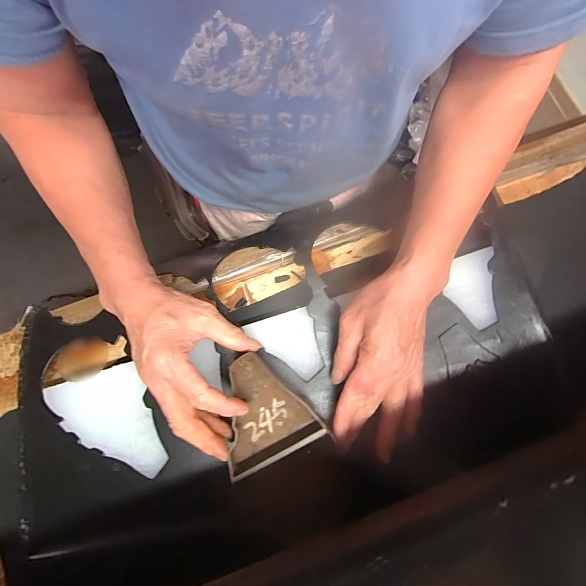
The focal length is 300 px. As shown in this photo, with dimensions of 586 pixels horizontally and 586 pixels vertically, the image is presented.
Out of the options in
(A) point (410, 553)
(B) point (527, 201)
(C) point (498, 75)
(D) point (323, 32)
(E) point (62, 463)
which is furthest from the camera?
(B) point (527, 201)

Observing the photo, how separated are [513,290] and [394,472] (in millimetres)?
245

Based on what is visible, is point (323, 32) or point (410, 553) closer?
point (323, 32)

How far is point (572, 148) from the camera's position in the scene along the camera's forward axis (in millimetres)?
368

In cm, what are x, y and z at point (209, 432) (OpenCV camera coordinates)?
(-7.2, 12.0, 26.5)

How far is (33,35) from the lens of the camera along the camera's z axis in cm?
19.4

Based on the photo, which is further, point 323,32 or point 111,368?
point 111,368

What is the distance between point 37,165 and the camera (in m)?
0.28

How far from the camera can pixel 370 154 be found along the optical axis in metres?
0.30

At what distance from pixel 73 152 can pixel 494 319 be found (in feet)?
1.47

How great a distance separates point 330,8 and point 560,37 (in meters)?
0.20

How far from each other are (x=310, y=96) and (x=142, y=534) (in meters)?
0.39

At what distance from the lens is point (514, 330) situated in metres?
0.32

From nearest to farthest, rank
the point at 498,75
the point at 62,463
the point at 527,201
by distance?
the point at 498,75
the point at 62,463
the point at 527,201

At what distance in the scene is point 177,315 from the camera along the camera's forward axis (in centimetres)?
27.3

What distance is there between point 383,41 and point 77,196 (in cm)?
28.4

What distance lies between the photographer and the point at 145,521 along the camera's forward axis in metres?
0.28

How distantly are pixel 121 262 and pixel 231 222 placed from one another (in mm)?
170

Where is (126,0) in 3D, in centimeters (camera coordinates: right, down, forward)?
(-8.6, -15.2, 15.5)

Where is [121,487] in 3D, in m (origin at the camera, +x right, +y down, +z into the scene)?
(-0.164, 0.185, 0.295)

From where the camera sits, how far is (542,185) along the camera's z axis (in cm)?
38.3

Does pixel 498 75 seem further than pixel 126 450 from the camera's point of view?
No

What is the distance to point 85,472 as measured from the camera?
298 millimetres
